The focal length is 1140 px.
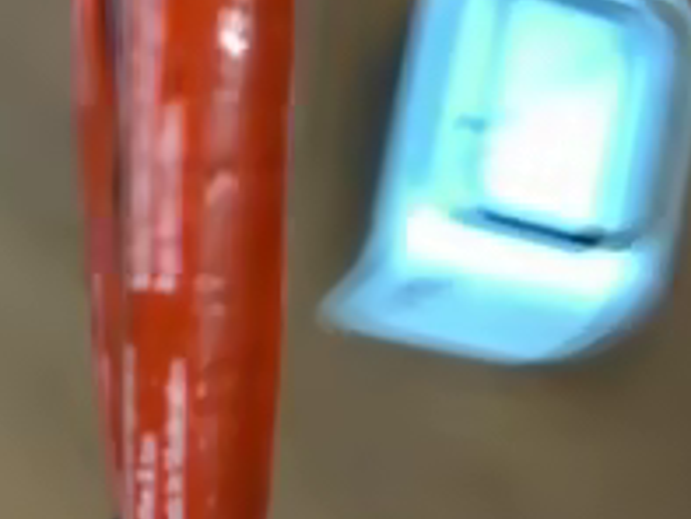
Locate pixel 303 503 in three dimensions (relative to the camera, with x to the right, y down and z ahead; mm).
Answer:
(-16, 81, 392)

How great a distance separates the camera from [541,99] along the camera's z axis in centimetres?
38.4

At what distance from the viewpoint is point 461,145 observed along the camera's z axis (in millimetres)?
374

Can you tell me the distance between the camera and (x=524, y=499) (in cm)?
43.0

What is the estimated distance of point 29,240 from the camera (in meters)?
0.374

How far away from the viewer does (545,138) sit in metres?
0.384

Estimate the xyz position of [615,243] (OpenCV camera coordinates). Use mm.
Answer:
(86, -6, 392)

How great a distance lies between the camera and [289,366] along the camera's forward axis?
404 mm

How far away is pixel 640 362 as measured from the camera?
0.470 m

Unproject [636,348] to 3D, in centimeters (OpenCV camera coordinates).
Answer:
(11.1, 3.4, 47.1)

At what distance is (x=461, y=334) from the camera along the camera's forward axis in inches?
16.37

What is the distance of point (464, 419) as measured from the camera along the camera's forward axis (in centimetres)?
42.9

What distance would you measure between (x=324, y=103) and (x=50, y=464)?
0.567ft
